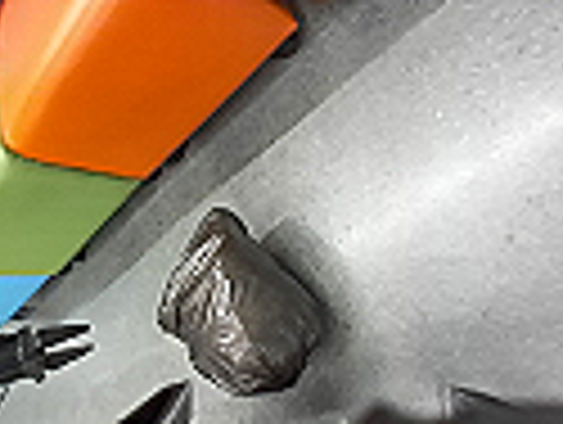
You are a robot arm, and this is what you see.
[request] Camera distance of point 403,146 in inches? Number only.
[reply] 29.6
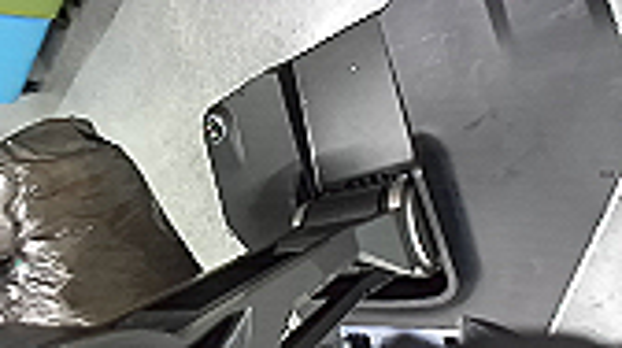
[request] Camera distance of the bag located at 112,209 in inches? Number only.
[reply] 13.2
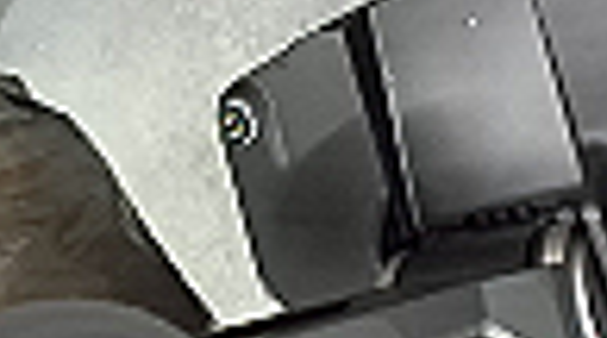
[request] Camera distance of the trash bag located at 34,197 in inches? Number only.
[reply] 14.6
